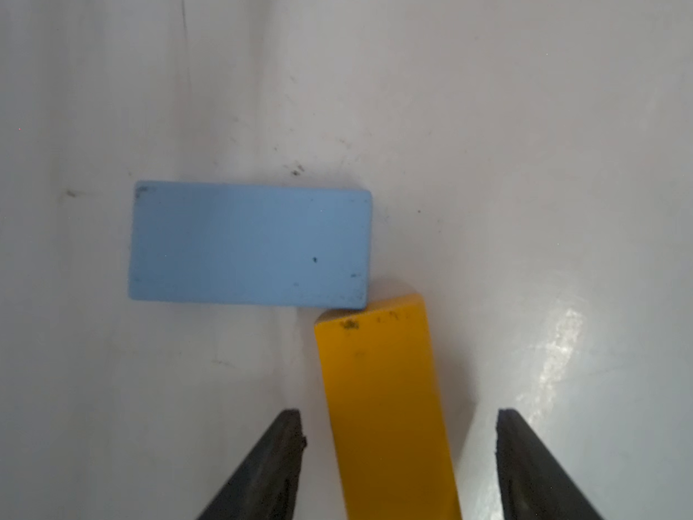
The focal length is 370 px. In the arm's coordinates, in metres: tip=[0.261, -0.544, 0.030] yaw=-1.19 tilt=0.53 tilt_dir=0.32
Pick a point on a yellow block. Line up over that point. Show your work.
Yellow block: at (377, 363)
Going straight down, the gripper lands at: (401, 432)
Error right in the image: about -0.005 m
Error up in the image: about 0.016 m
Image right, in the arm's axes = (cos(yaw), sin(yaw)) = (cos(-1.19), sin(-1.19)) = (0.372, -0.928)
Image up, in the arm's axes = (-sin(yaw), cos(yaw)) = (0.928, 0.372)
Move = error right * image right + error up * image up = -0.005 * (0.372, -0.928) + 0.016 * (0.928, 0.372) = (0.013, 0.011) m
Target = tip + move = (0.261, -0.544) + (0.013, 0.011) = (0.274, -0.533) m
Distance to move = sqrt(0.013^2 + 0.011^2) = 0.017 m
Lined up already (within 0.02 m)? 0.017 < 0.02, so yes
